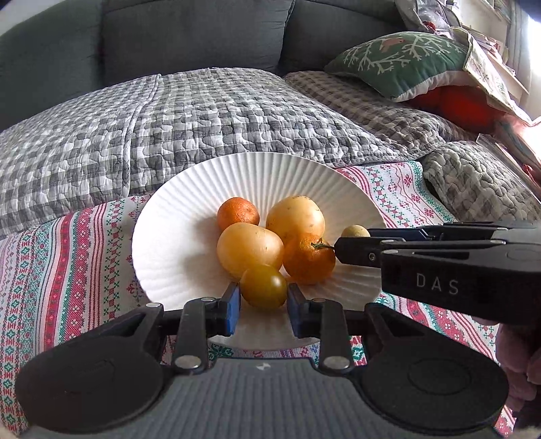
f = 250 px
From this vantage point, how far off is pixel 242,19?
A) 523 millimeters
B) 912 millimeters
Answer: A
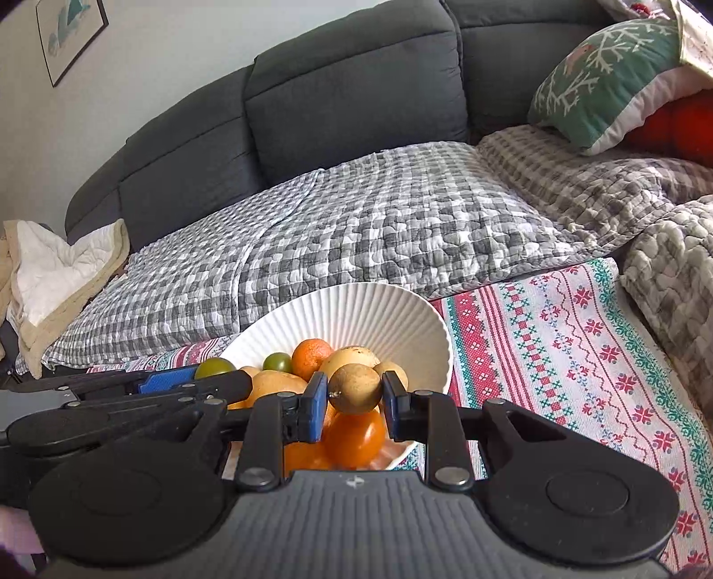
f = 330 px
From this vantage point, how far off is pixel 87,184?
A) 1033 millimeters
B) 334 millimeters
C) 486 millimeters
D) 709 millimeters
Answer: A
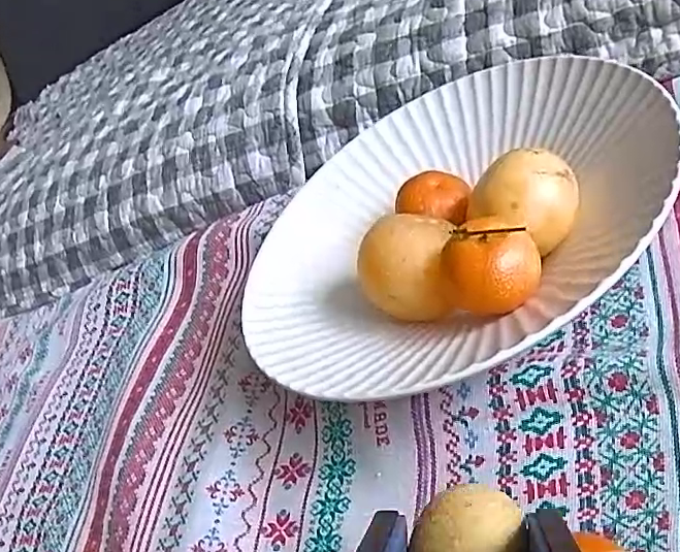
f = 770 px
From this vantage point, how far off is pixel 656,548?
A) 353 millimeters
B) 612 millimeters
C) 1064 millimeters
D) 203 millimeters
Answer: D
